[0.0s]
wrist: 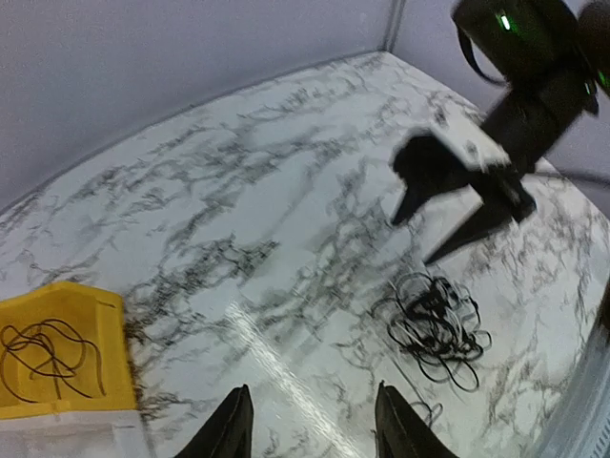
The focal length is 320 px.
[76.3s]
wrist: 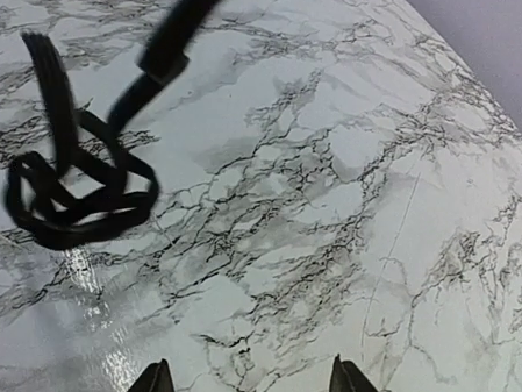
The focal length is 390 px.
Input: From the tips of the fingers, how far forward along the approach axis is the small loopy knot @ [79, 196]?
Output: ~0.132 m.
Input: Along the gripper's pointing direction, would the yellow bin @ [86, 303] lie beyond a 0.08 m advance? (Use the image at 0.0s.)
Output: Yes.
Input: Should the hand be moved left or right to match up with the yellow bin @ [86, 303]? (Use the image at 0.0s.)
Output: Left.
